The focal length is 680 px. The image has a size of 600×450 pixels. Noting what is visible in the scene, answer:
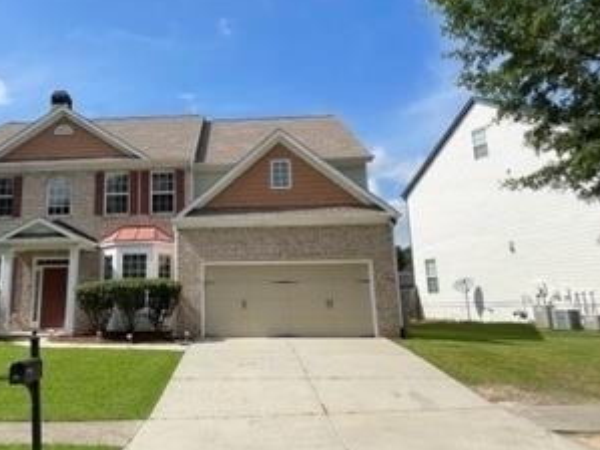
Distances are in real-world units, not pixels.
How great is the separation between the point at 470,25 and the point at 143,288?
1072cm

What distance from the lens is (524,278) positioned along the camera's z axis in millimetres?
28154

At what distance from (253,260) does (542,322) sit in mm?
12225

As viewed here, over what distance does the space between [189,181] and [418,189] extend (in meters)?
14.9

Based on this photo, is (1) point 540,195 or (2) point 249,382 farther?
(1) point 540,195

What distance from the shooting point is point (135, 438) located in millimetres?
8702

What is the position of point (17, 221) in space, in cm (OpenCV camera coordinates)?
(-991, -8, 2258)

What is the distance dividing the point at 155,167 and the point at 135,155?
0.82 m

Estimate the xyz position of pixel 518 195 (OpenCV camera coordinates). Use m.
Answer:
(8.39, -1.21, 28.61)

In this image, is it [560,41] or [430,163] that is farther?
[430,163]

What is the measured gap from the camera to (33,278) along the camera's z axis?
21.2m

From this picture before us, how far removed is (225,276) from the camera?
2013 cm

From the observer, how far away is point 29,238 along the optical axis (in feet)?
68.0

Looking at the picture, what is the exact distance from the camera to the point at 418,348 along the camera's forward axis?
16927 mm

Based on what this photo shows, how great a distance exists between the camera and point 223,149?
82.3ft

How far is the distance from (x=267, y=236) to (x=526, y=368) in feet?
26.4

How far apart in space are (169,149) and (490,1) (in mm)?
12900

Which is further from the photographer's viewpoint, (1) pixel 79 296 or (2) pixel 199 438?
(1) pixel 79 296

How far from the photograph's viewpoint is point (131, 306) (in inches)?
748

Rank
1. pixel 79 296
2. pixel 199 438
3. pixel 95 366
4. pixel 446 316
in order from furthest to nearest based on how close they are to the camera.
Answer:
1. pixel 446 316
2. pixel 79 296
3. pixel 95 366
4. pixel 199 438

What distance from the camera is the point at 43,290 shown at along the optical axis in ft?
69.9

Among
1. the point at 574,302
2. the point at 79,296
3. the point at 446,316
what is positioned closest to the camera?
the point at 79,296

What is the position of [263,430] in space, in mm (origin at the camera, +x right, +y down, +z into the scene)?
(-520, 2728, 9249)
